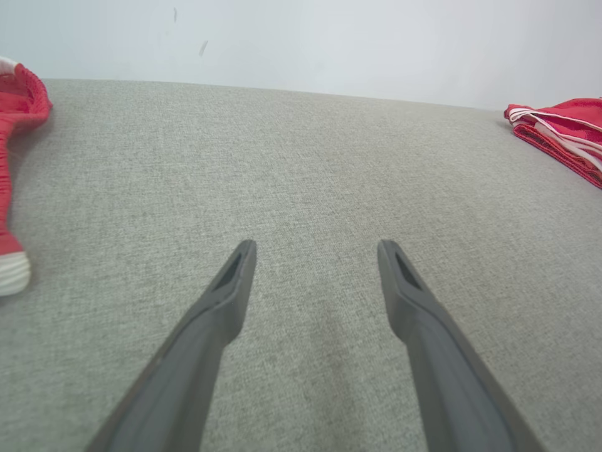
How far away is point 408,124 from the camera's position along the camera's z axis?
307 millimetres

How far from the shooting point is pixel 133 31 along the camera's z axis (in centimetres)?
36.2

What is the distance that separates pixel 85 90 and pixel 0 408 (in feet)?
0.75

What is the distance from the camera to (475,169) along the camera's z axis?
25.7cm

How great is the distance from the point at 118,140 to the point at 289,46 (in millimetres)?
335

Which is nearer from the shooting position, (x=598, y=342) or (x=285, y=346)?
(x=285, y=346)

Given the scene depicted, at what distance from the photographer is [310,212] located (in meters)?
0.17

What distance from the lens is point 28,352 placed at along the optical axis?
0.10m

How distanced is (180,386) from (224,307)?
0.071 ft

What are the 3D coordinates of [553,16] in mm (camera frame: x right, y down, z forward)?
(497, -415, 562)

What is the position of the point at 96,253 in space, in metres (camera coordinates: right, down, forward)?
(-0.084, 0.011, 0.126)

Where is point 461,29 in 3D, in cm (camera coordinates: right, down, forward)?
(27.9, -34.1, 51.5)

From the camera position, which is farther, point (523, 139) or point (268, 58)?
point (268, 58)

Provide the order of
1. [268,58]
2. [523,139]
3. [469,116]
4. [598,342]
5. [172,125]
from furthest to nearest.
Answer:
[268,58] > [469,116] > [523,139] > [172,125] > [598,342]

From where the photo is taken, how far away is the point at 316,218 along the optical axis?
16.8 cm

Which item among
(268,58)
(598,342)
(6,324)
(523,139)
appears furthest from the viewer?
(268,58)

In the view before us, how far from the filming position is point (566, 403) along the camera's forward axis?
12.0 cm

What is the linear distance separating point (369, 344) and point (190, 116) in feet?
0.65

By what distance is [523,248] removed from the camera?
189mm

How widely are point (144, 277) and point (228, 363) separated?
49mm

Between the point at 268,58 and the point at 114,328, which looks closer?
the point at 114,328

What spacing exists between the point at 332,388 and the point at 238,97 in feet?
0.82

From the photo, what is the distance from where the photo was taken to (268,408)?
9.9 cm
